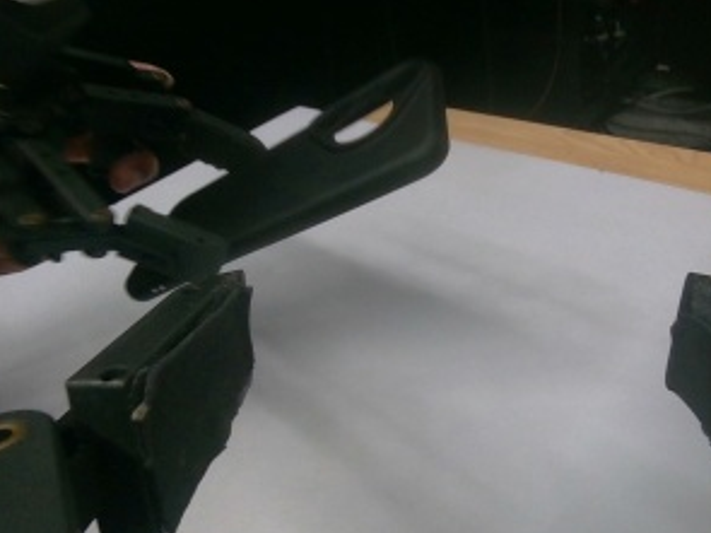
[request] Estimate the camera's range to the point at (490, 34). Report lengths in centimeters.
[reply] 142.3
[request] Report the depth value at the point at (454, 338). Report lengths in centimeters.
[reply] 30.2
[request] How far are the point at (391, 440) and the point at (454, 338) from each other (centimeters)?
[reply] 7.3
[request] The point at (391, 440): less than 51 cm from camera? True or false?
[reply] true
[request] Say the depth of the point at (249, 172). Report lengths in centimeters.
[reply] 26.0
